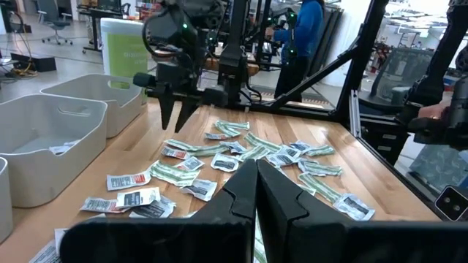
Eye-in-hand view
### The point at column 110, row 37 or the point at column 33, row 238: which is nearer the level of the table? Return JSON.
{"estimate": "point at column 33, row 238"}

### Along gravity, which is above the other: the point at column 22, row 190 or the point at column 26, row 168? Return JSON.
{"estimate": "point at column 26, row 168"}

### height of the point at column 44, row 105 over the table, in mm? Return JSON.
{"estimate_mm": 62}

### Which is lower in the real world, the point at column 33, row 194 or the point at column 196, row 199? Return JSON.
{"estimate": "point at column 196, row 199"}

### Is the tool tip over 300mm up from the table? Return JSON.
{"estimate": false}

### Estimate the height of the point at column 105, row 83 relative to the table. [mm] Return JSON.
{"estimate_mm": 56}

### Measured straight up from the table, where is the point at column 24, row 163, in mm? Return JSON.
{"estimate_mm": 70}

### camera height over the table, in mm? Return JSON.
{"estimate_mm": 244}

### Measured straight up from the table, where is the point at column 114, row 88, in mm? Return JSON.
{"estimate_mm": 45}

